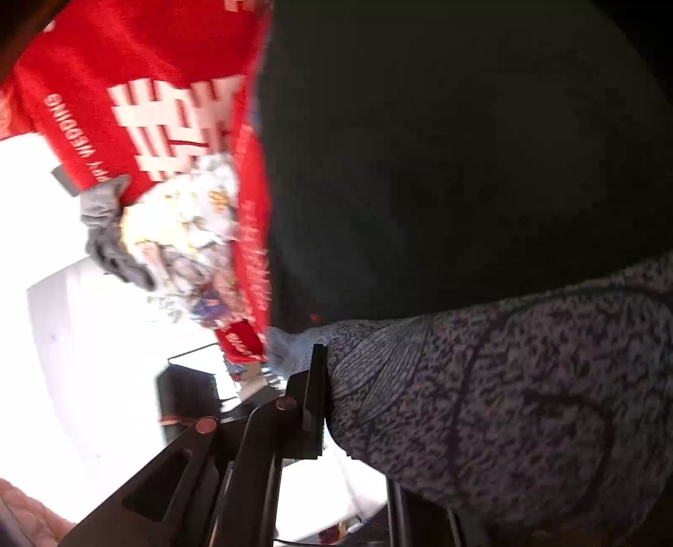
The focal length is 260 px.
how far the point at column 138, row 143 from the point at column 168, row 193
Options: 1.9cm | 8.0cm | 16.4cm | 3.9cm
16.4cm

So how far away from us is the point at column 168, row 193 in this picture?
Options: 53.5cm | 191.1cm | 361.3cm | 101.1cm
53.5cm

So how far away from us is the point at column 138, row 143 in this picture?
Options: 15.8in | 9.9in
15.8in

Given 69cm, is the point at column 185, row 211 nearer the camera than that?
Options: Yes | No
Yes

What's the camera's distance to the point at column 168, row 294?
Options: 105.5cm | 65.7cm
65.7cm

